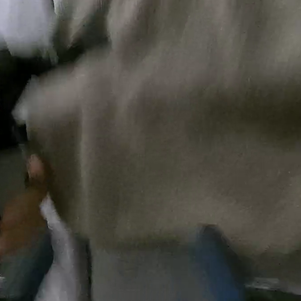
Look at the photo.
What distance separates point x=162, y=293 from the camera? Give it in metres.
0.197 metres or so.
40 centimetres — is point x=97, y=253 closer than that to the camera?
Yes.
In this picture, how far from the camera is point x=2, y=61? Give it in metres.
Point x=2, y=61 sits about 0.173 metres away.
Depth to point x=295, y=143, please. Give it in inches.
Maybe 4.5 inches.
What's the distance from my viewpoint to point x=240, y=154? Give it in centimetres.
It's roughly 13.6 centimetres from the lens.
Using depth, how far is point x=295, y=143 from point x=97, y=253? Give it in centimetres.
About 22.5 centimetres.
